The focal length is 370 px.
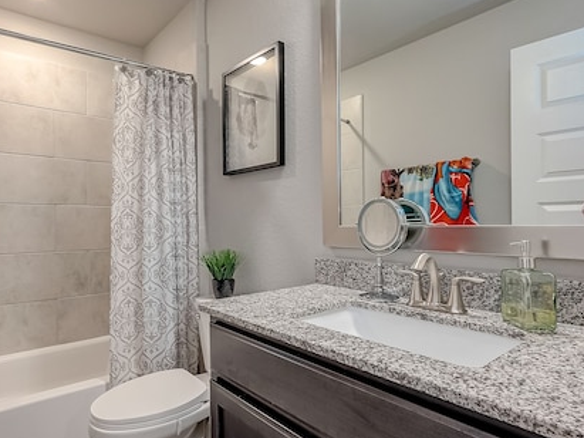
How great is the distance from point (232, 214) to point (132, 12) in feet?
4.53

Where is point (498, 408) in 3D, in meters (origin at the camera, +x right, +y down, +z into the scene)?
(0.26, 0.25, 0.53)

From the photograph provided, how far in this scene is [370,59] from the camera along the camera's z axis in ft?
4.36

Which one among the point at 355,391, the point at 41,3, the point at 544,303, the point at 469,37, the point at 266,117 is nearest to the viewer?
the point at 355,391

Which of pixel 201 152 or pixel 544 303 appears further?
pixel 201 152

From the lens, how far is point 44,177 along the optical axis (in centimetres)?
212

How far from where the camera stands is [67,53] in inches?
87.2

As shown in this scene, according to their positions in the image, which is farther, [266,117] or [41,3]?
[41,3]

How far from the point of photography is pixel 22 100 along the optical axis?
6.66ft

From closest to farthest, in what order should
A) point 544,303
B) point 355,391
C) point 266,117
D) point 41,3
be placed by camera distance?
point 355,391
point 544,303
point 266,117
point 41,3

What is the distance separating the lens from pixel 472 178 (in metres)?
1.11

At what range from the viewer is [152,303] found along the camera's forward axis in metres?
1.74

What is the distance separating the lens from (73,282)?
7.30ft

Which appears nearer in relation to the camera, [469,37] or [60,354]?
[469,37]

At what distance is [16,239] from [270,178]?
1606 millimetres

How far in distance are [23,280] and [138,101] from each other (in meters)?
1.30

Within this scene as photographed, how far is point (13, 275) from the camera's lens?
1984mm

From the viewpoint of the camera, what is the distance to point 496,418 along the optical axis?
53 cm

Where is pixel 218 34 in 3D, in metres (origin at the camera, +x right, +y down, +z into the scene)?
(-0.41, -0.98, 1.99)

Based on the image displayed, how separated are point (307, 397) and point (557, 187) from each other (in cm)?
75

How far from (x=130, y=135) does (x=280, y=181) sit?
2.67 feet

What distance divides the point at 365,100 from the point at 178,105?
1.06 meters

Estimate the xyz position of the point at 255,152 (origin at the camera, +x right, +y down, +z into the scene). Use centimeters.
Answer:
(-18, -30, 171)
